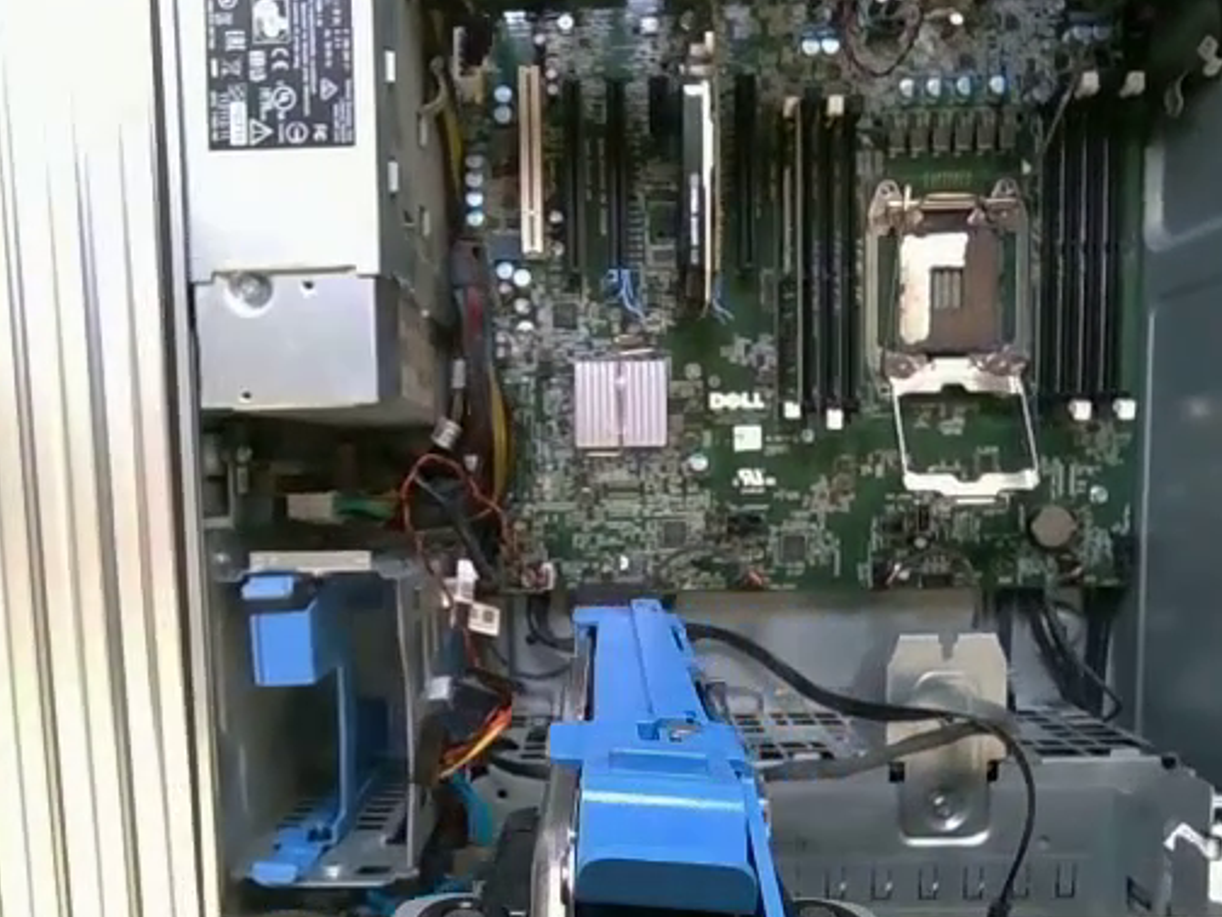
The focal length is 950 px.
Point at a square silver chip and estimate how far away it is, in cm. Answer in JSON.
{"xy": [617, 394], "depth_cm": 46.0}
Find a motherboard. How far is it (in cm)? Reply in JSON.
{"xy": [801, 221], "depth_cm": 45.2}
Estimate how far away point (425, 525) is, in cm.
40.7
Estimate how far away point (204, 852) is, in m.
0.336
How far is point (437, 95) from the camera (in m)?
0.416
